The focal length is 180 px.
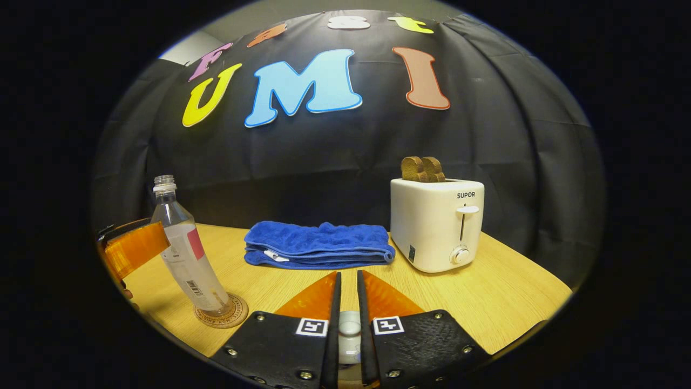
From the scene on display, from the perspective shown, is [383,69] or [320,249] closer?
[320,249]

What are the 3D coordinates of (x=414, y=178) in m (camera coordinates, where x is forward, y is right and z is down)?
(0.300, 0.127, -0.042)

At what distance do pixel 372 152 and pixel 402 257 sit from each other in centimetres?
28.1

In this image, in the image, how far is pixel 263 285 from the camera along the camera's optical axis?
8.46 inches

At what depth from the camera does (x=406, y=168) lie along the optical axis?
33.1 cm

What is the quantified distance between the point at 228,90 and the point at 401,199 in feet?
2.201

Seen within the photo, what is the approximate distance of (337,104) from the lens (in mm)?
378

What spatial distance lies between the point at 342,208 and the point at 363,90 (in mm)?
364

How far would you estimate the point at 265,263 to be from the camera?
0.287 m

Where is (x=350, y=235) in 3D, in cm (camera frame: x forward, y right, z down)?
(37.0, 1.0, 9.1)

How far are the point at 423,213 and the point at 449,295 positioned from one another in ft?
0.455

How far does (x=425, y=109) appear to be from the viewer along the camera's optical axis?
387 millimetres

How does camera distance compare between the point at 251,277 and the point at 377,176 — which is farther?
the point at 377,176

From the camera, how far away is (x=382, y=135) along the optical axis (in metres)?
0.400

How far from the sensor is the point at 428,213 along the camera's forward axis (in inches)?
8.48

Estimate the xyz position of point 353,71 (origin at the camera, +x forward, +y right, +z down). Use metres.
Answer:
(0.363, 0.022, -0.405)

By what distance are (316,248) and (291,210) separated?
0.177 m

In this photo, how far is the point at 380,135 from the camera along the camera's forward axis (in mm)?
400

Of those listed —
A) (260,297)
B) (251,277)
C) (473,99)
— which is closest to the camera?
(260,297)

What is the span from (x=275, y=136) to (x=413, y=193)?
1.203ft

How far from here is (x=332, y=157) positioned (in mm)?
410

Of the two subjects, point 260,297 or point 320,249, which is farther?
point 320,249

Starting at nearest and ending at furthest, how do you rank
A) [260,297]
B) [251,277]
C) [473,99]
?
1. [260,297]
2. [251,277]
3. [473,99]
